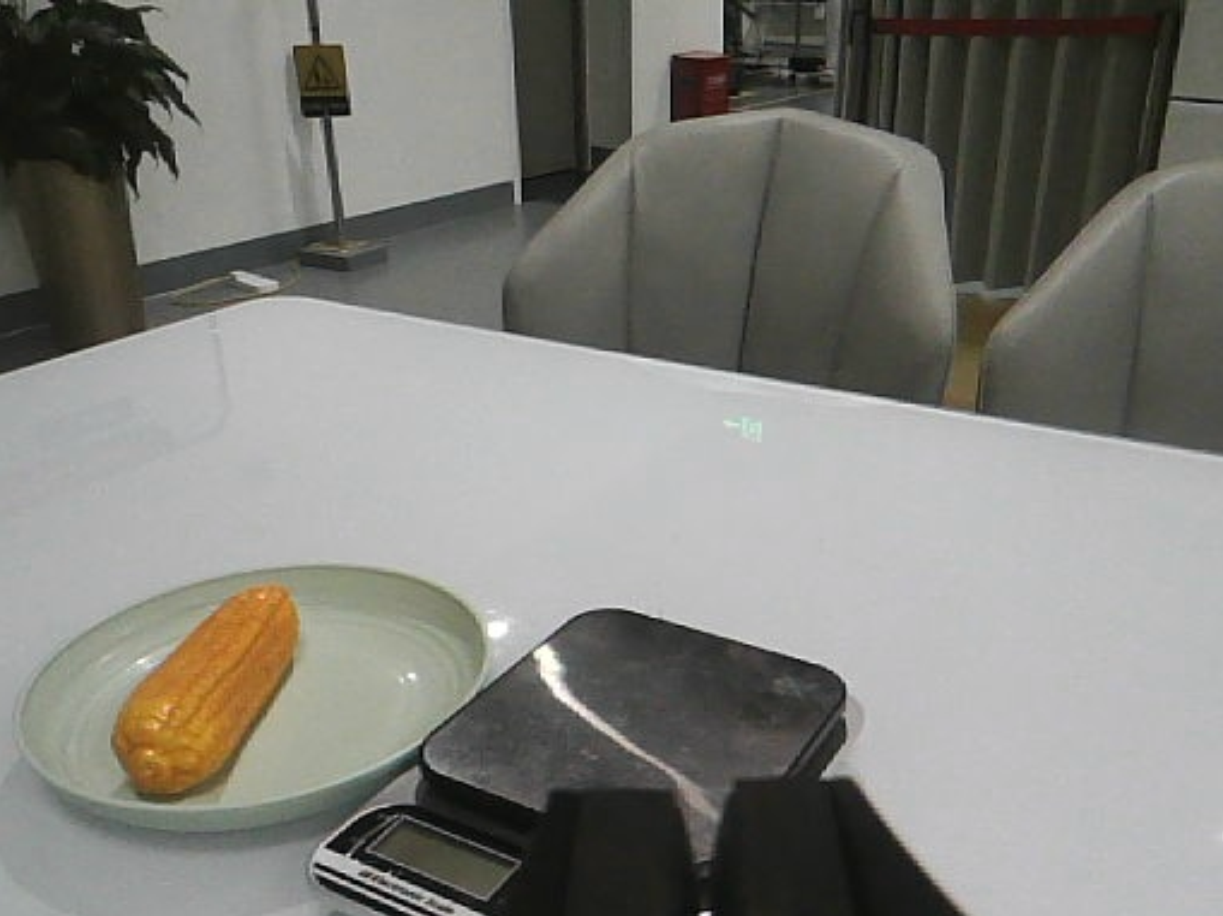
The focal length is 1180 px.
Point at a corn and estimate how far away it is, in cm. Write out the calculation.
Position in the image: (186, 722)
Edges: (173, 650), (251, 729)
Span in pixels = √((251 − 173)² + (729 − 650)²) = 111 px
Real span ≈ 4.8 cm
Depth = focal length × real span ÷ span in pixels = 1180 × 4.8 ÷ 111 = 51.0 cm
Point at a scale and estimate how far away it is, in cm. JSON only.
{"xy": [628, 698], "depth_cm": 49.0}
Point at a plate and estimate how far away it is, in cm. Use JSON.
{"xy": [392, 647], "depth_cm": 57.9}
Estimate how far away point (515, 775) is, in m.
0.445
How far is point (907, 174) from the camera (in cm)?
117.8
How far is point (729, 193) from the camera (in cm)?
126.3
